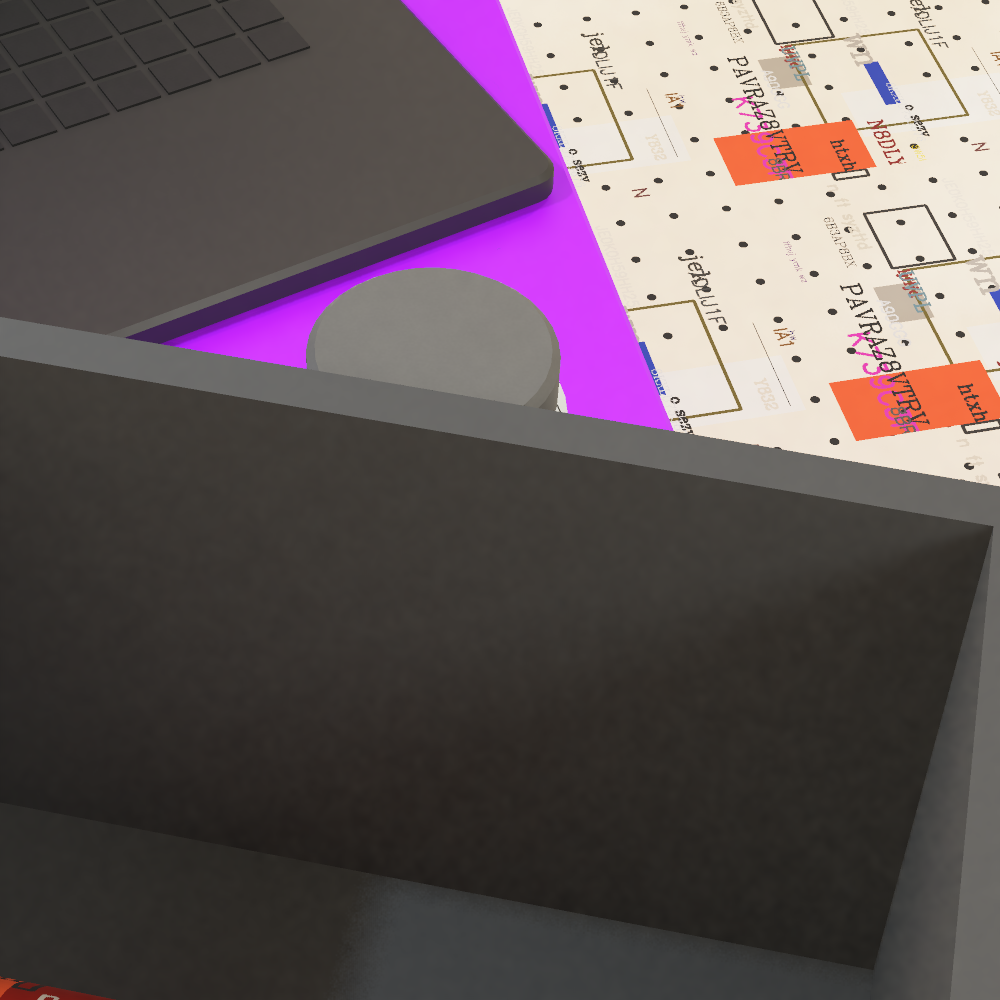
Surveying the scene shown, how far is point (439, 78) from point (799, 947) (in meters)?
0.356

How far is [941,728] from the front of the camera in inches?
21.38

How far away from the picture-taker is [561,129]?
1.839 m

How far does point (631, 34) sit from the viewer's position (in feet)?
6.302

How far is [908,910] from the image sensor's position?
0.547 meters

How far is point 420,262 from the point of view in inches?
31.67

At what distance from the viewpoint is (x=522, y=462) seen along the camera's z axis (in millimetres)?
515

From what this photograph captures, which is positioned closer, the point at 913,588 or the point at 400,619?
the point at 913,588

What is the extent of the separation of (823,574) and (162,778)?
0.193 meters

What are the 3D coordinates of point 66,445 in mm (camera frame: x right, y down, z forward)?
(-95, -12, 541)

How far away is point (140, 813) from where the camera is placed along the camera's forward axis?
0.639 metres

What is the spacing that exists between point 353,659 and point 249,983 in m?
0.096

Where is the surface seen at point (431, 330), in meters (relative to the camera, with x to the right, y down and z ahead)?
(-0.016, -0.039, 0.564)

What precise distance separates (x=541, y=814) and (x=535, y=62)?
53.25 inches

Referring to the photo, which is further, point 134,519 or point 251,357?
point 251,357

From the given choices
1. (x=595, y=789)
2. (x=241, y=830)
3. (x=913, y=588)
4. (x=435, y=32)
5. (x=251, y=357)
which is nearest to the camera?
(x=913, y=588)

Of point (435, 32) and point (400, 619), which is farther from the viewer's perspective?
point (435, 32)

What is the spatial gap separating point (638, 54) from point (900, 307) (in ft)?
1.072

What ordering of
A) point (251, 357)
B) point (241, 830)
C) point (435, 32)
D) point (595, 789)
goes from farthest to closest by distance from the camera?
point (435, 32), point (251, 357), point (241, 830), point (595, 789)

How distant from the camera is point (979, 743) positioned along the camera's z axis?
1.520 ft

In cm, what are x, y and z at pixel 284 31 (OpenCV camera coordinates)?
(-7.5, -16.3, 86.4)

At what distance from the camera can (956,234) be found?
69.86 inches

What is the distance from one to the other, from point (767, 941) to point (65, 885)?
17.9 centimetres
